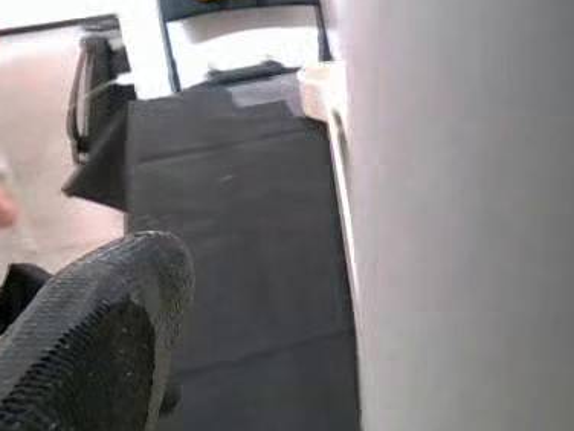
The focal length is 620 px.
The spot at pixel column 128, row 356 further away than the spot at pixel column 226, row 388? Return a boolean.
False

I'm wondering how far the spot at pixel column 128, row 356 is from the spot at pixel column 226, row 388. (in cm) No need to be exact.
23 centimetres.

How far is the spot at pixel column 328, row 326 from where the picture was taken, in cm? No need to be exact.
33 centimetres.

In this picture, how far from the camera is the spot at pixel column 561, row 25, in cm? No need to be exact.
7 centimetres.

Give an estimate of the distance between the spot at pixel column 83, row 268 and the spot at pixel column 561, row 25. (in cm) No need to be exact.
7 centimetres.

Give the depth of the spot at pixel column 110, row 300 relative to the camera. (in cm) No need to be exact.
8 centimetres.

I'm wondering how far the spot at pixel column 2, row 294 is from the spot at pixel column 110, row 300. (in cm) No need to be exact.
19 centimetres.

